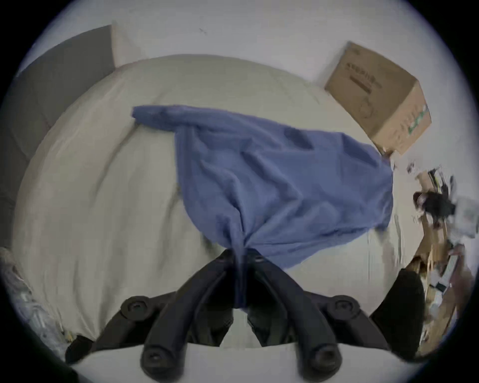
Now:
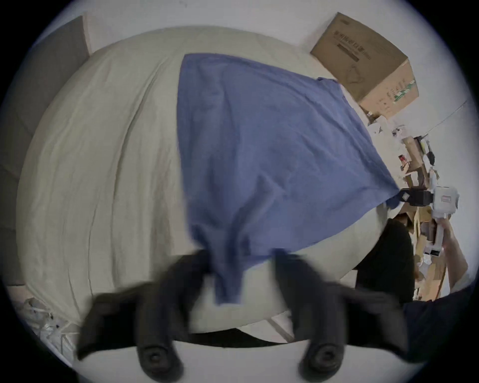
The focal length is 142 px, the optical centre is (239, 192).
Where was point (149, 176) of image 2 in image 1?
[119, 202]
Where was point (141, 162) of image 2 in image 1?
[117, 186]
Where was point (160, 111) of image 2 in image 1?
[150, 136]
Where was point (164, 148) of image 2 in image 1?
[140, 176]
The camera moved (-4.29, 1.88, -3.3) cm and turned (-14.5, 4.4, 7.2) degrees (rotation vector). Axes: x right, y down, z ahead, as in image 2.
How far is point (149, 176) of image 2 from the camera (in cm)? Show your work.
In image 1: (119, 202)
Lens distortion: too large to triangulate
Depth by eye ~ 15.8 cm
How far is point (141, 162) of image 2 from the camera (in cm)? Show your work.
In image 1: (117, 186)
Lens distortion: too large to triangulate
Depth by eye ~ 15.9 cm
